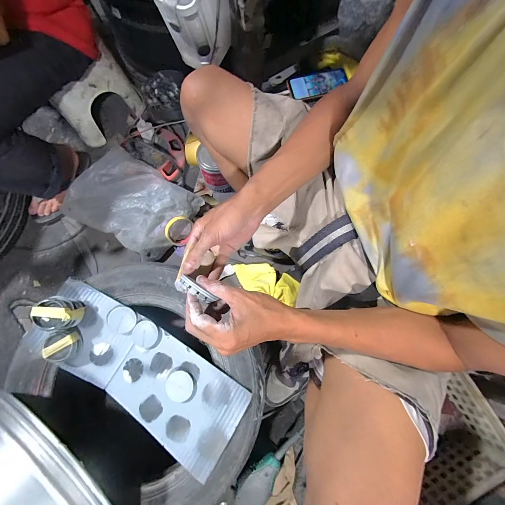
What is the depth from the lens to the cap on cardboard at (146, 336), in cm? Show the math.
Edge pixels: (146, 319), (146, 349)
Real size parallel to the image plane ~ 6.7 cm
Size in pixels = 349 - 319 = 30 px
Focal length ~ 250 px
Depth = focal length * real size / size in pixels = 250 * 6.7 / 30 = 55.8 cm
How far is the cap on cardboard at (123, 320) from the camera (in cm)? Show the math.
Edge pixels: (106, 320), (137, 320)
Real size parallel to the image plane ~ 6.8 cm
Size in pixels = 137 - 106 = 31 px
Depth = focal length * real size / size in pixels = 250 * 6.8 / 31 = 54.8 cm
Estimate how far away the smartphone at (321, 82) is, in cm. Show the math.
Edge pixels: (290, 92), (346, 77)
Real size parallel to the image plane ~ 15.9 cm
Size in pixels = sqrt((346 - 290)**2 + (92 - 77)**2) = 58 px
Depth = focal length * real size / size in pixels = 250 * 15.9 / 58 = 68.5 cm
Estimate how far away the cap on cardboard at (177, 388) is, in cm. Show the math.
Edge pixels: (179, 369), (179, 403)
Real size parallel to the image plane ~ 6.9 cm
Size in pixels = 403 - 369 = 34 px
Depth = focal length * real size / size in pixels = 250 * 6.9 / 34 = 50.7 cm
